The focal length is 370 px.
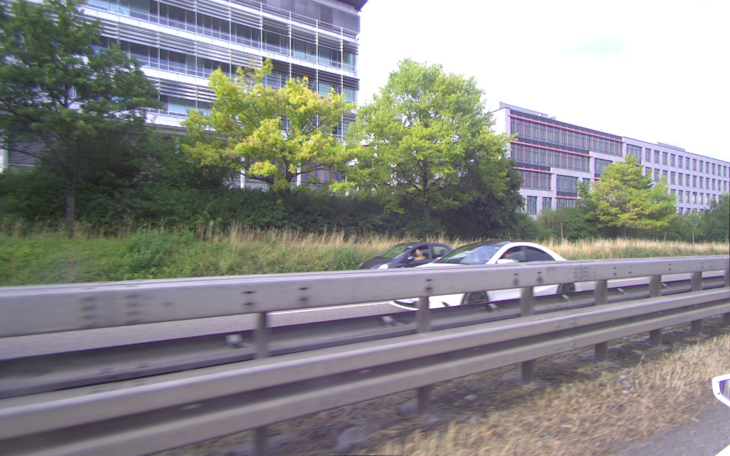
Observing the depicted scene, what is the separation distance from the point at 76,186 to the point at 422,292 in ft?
74.1

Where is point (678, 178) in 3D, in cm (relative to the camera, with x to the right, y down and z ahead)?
(6498, -1050, 7822)

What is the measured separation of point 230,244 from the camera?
15591 mm

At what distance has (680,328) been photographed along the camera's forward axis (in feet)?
18.8

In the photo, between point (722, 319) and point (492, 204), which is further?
point (492, 204)

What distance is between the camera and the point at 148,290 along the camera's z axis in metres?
11.2

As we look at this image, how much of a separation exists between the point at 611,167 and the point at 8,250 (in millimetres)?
50034

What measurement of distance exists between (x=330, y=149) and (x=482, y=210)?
16365mm

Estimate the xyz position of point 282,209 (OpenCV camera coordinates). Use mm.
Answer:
(-4809, -1122, 21031)

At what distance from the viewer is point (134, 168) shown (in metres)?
21.7

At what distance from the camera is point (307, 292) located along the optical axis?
10.6m

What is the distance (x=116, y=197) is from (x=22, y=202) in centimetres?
402

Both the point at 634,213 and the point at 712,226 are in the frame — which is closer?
the point at 634,213

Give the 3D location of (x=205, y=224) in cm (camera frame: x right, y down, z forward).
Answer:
(-865, -31, 1999)

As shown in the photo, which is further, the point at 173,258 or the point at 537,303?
the point at 173,258

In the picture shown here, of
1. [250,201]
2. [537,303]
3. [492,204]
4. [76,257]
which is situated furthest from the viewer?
[492,204]

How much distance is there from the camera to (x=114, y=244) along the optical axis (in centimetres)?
1357

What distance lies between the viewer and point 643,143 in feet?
230

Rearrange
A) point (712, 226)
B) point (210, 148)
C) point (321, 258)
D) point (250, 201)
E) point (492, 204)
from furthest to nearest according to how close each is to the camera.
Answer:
point (712, 226)
point (492, 204)
point (250, 201)
point (210, 148)
point (321, 258)

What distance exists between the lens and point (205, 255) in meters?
14.3

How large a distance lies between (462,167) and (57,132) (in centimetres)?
2394

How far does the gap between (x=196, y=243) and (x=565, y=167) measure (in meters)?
57.3

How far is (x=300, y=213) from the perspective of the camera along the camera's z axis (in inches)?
882
